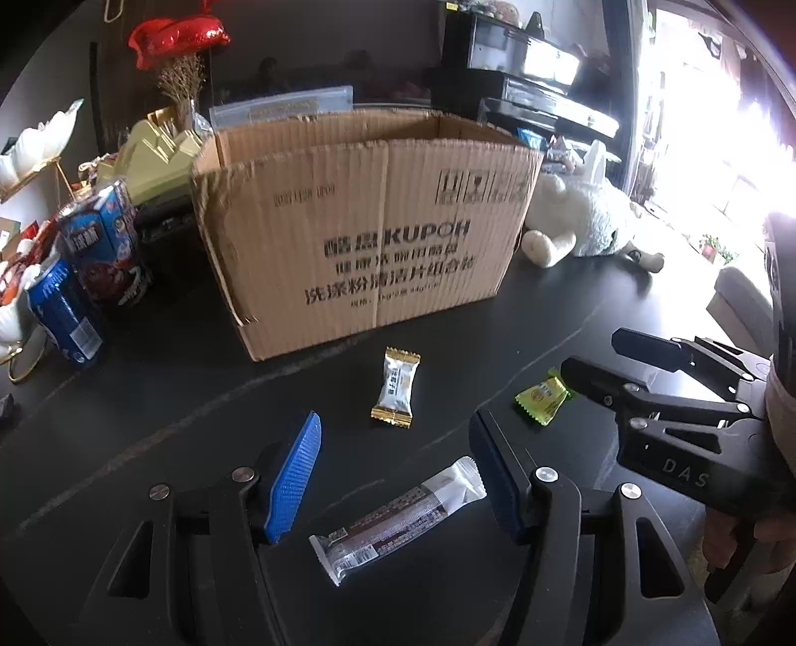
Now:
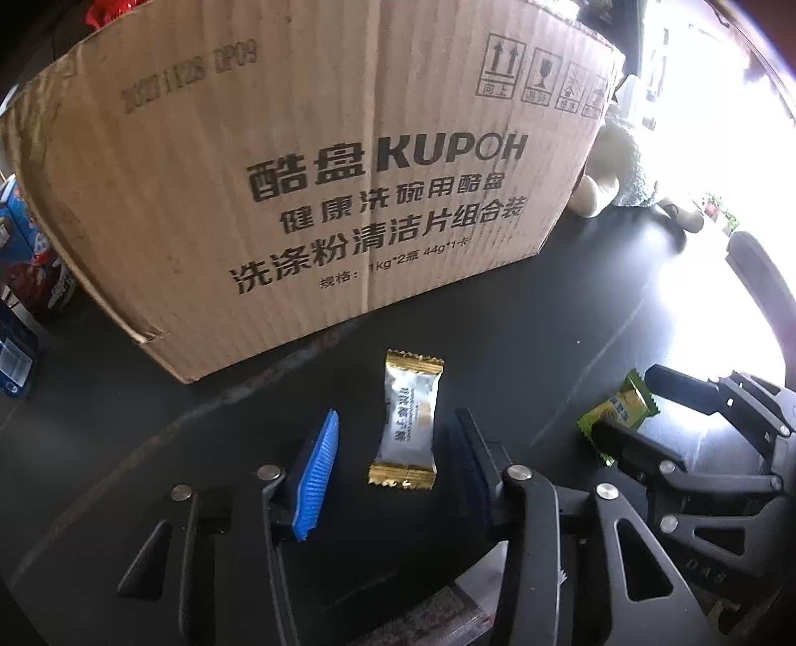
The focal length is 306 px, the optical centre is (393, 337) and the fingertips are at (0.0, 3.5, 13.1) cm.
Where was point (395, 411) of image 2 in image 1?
[389, 378]
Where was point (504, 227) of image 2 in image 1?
[463, 276]
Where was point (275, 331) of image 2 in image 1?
[319, 333]
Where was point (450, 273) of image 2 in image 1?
[428, 305]
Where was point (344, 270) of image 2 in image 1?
[364, 297]
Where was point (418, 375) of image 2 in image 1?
[403, 362]
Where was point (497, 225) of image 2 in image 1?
[457, 274]
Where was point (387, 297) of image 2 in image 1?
[388, 318]
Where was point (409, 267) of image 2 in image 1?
[402, 299]
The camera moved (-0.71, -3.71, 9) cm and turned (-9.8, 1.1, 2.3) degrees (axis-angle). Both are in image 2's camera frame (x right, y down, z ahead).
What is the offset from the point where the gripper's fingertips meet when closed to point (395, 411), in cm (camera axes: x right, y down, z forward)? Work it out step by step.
Same point in image 1: (389, 378)
Lens distortion: small
Without the rotation = (389, 378) rotated by (9.8, -1.1, -2.3) degrees = (384, 326)
Parallax in y = 326 - 411 = -85 px
Pixels from centre = 326 - 337 = -11 px
Depth = (focal length · move down - pixels from centre · move ahead) / parallax = (306 · (-3.71) - (-11) · 9) / (-85) = (-1135.26 - (-99)) / (-85) = -1036.26 / (-85) = 12.2 cm
Right of the camera = (x - centre x) · depth / focal length = (395 - 393) · 12.2 / 306 = 0.1 cm
Down from the camera = (y - centre y) · depth / focal length = (411 - 337) · 12.2 / 306 = 3.0 cm
From the fingertips = (right, down, depth) - fingertips = (0.1, 3.0, 12.2) - (0.0, 3.5, 13.1) = (0.1, -0.5, -0.9) cm
Would closing now pinch that exact spot? yes
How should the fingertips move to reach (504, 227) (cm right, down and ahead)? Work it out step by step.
Same point in image 1: (463, 276)
Lens distortion: too large to triangulate
Depth by eye ≈ 14.4 cm
Right of the camera ≈ 5.7 cm
Down from the camera ≈ -5.7 cm
From the fingertips = (right, down, depth) - fingertips = (5.7, -5.7, 14.4) - (0.0, 3.5, 13.1) = (5.7, -9.2, 1.3) cm
Would closing now pinch that exact spot? no
